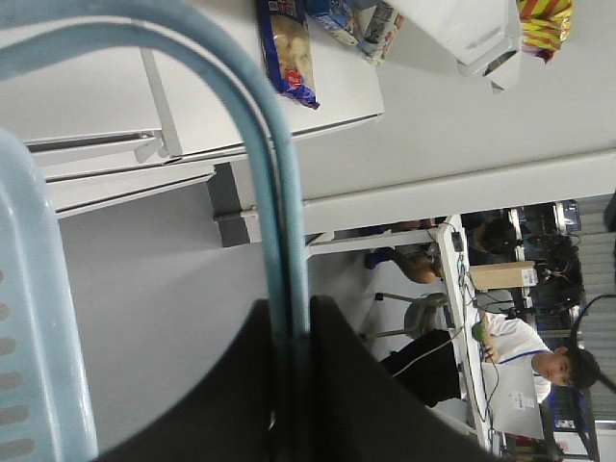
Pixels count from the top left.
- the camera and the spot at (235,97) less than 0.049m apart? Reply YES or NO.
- NO.
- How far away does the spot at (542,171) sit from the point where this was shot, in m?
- About 1.143m.
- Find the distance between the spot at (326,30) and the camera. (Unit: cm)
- About 82.2cm.
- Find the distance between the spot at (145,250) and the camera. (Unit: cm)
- About 134.0cm.
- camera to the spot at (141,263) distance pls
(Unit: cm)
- About 132.0cm.
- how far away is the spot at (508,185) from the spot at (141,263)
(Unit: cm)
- About 99.4cm.
